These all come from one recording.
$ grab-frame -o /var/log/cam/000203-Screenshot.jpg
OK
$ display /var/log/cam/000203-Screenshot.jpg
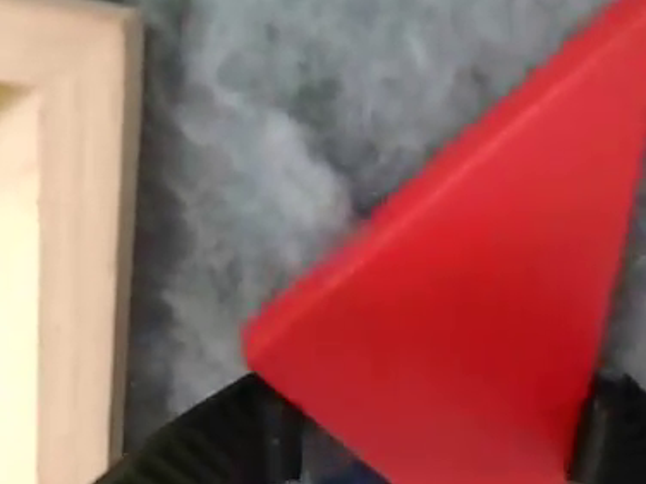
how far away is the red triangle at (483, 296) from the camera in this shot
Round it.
~4 in
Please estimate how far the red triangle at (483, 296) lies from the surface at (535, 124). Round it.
~1 in
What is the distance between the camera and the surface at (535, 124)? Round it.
~4 in
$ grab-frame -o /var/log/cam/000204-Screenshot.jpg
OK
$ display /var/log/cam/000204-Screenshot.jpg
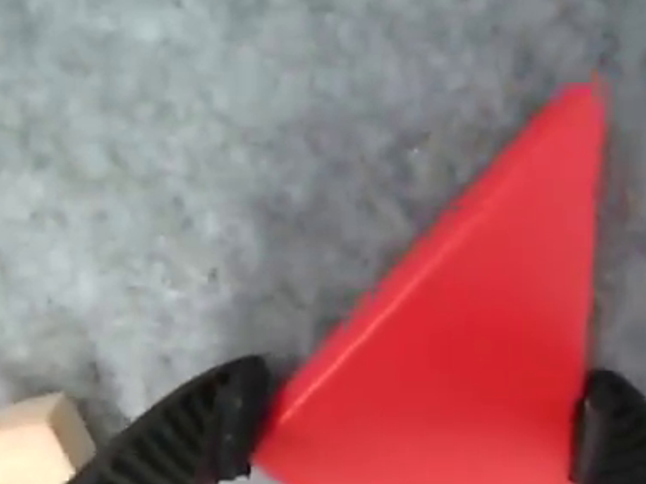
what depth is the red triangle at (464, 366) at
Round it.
~4 in
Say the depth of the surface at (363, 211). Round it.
~4 in
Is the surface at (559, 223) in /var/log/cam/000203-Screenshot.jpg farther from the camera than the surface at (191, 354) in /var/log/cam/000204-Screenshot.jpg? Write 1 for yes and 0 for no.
0
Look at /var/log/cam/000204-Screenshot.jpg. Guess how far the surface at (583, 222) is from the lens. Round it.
~4 in
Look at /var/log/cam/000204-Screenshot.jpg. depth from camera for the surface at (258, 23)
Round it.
~4 in
